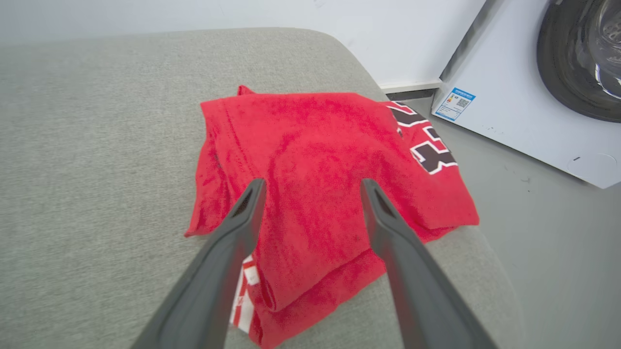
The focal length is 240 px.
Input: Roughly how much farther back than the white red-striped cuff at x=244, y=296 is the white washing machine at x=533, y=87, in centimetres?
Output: 58.3 centimeters
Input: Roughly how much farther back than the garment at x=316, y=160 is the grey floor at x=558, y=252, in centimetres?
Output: 51.6 centimeters
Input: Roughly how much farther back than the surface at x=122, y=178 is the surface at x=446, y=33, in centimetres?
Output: 50.6 centimeters
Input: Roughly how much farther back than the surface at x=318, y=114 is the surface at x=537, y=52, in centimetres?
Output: 46.4 centimeters
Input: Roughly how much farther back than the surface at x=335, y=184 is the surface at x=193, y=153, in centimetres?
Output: 4.1 centimeters
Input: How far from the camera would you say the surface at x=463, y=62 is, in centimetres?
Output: 74.7 centimeters
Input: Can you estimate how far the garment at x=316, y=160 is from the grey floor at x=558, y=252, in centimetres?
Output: 93.7 centimeters
